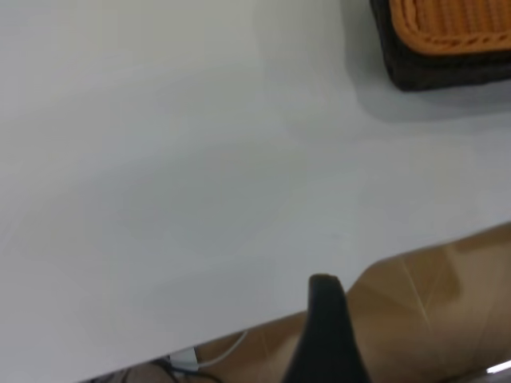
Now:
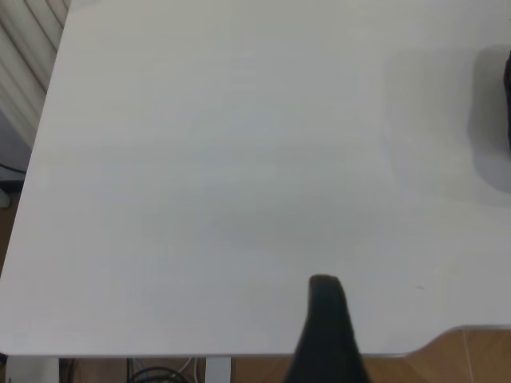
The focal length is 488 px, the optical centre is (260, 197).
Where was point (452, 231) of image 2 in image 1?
[351, 172]
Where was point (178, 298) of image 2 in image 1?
[107, 310]
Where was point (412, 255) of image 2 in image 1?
[321, 205]
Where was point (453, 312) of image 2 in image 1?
[368, 248]
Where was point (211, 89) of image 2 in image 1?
[79, 82]
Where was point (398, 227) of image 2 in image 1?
[303, 180]
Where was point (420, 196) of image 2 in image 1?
[316, 145]
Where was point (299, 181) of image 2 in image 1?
[198, 159]
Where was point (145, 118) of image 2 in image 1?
[16, 131]
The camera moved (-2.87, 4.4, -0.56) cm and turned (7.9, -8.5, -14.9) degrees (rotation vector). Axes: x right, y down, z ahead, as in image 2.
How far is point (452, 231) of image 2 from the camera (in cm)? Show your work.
Same point in image 1: (351, 172)
Lens distortion: small
Corrected for the turn = (351, 172) rotated by (-7.9, 8.5, 14.9) degrees = (423, 274)
Shift in y = 274 - 231 = 43 px
Pixels from centre = 274 - 197 = 77 px
Depth = (focal length * move down - pixels from centre * move ahead) / shift = (488 * 4.4 - 77 * (-0.56)) / 43 = (2147.2 - (-43.12)) / 43 = 2190.32 / 43 = 50.9 cm
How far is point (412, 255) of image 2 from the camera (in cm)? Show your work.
Same point in image 1: (321, 205)
Lens distortion: small
Corrected for the turn = (321, 205) rotated by (-7.9, 8.5, 14.9) degrees = (384, 299)
Shift in y = 299 - 255 = 44 px
Pixels from centre = 299 - 197 = 102 px
Depth = (focal length * move down - pixels from centre * move ahead) / shift = (488 * 4.4 - 102 * (-0.56)) / 44 = (2147.2 - (-57.12)) / 44 = 2204.32 / 44 = 50.1 cm
